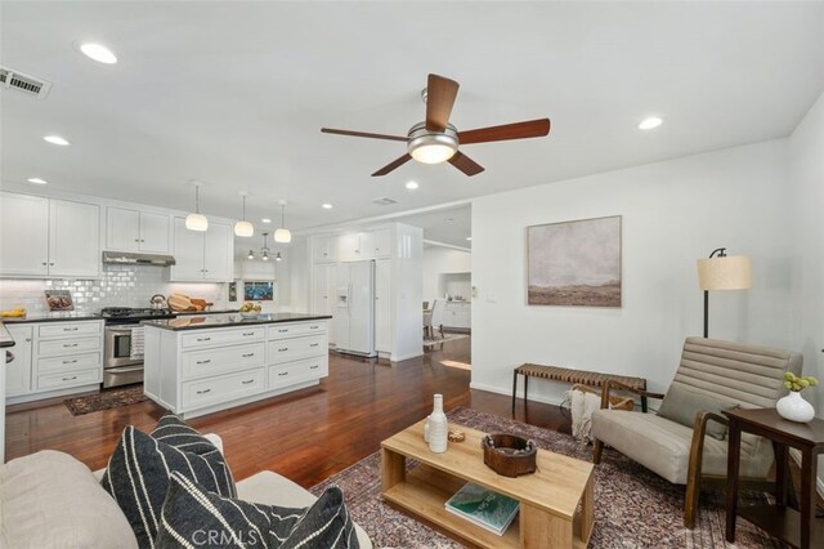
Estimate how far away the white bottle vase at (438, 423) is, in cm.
198.1
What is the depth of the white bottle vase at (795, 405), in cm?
174.1
